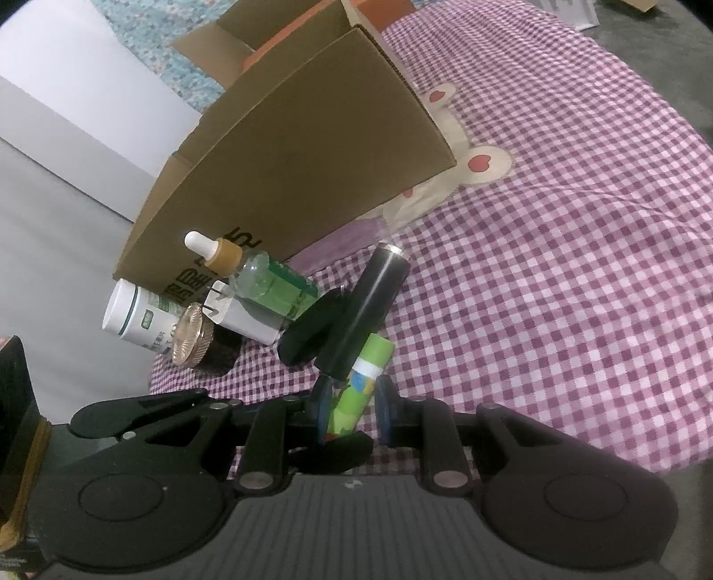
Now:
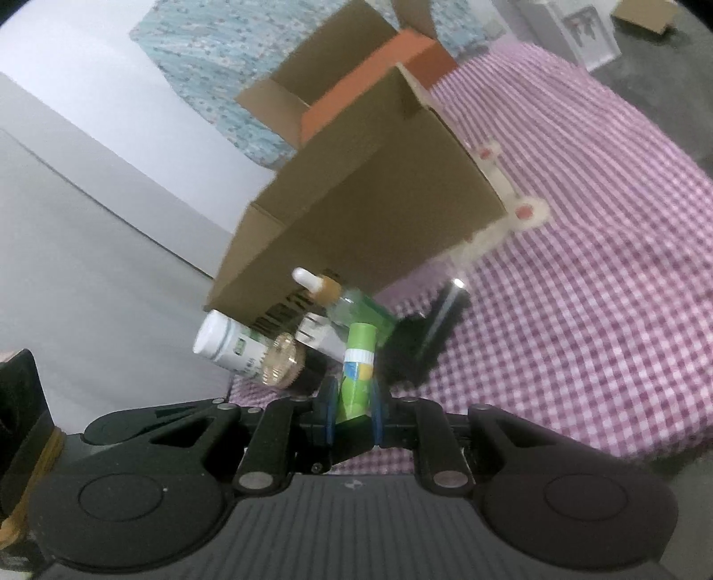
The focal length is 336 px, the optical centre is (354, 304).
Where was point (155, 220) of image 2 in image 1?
[92, 176]
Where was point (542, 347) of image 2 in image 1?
[493, 338]
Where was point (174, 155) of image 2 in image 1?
[113, 107]
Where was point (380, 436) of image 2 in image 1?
on the gripper
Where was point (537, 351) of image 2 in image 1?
[486, 343]
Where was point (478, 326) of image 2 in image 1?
[412, 304]
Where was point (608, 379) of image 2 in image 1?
[579, 388]
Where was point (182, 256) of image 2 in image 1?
[119, 212]
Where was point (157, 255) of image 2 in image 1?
[94, 213]
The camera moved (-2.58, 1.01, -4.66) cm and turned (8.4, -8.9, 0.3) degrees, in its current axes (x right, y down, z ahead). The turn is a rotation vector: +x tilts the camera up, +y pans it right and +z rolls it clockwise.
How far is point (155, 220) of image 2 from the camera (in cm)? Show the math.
Same point in image 1: (92, 176)
Lens distortion: too large to triangulate
Estimated depth: about 108.6 cm
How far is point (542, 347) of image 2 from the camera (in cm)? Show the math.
Same point in image 1: (493, 338)
Lens distortion: too large to triangulate
Estimated depth: about 17.4 cm
